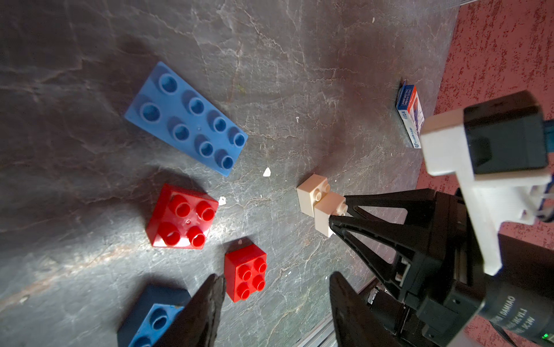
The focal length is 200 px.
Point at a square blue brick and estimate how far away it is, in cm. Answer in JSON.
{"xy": [162, 301], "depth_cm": 12.2}
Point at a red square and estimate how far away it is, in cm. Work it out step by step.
Position in the image: (183, 214)
Edge pixels: (154, 210), (208, 230)
Size in the image = √((208 − 154)² + (230 − 210)²) = 58 px
Actual size ≈ 3.5 cm
Distance = focal length × actual size ÷ size in the image = 200 × 3.5 ÷ 58 = 12.1 cm
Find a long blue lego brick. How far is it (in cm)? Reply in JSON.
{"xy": [170, 110], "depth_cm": 10.3}
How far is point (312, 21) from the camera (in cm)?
18.3
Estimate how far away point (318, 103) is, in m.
0.211
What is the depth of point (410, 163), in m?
0.501
